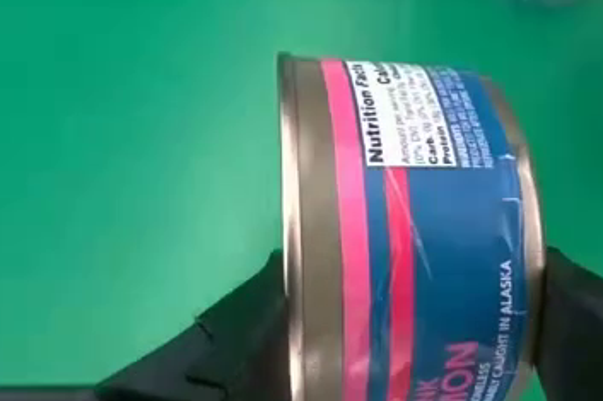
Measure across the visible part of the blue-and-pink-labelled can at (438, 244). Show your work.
Physical span ≈ 4.4 cm
Opposite edges: (286, 252), (542, 239)
Span in pixels = sqrt((542 - 286)^2 + (252 - 239)^2) = 256 px
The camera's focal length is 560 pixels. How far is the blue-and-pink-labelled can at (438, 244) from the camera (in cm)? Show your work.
Depth = focal length * physical span / span in pixels = 560 * 4.4 / 256 = 9.6 cm
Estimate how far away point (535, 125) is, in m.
0.256
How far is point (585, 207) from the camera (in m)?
0.249
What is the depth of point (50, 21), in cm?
25.7
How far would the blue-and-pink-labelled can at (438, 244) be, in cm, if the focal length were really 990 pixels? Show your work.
Depth = focal length * physical span / span in pixels = 990 * 4.4 / 256 = 17.0 cm
